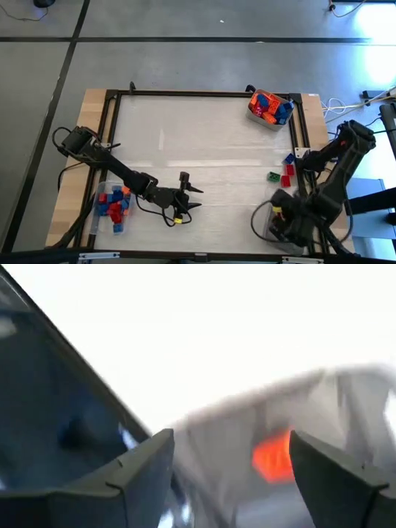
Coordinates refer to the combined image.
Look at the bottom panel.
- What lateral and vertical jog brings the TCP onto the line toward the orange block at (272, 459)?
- Right: 5.7 cm, then down: 10.0 cm.
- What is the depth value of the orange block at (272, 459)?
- 26.4 cm.
